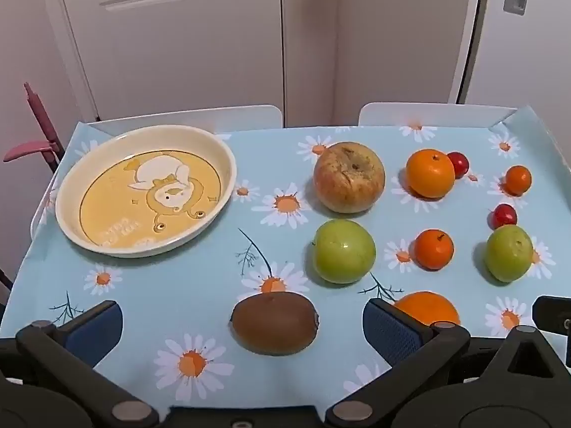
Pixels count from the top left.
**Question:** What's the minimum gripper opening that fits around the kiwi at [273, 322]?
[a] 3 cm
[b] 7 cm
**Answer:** [b] 7 cm

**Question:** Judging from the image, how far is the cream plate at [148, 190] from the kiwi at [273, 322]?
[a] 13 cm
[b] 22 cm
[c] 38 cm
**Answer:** [b] 22 cm

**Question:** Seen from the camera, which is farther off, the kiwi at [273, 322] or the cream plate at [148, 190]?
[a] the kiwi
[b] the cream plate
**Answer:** [b] the cream plate

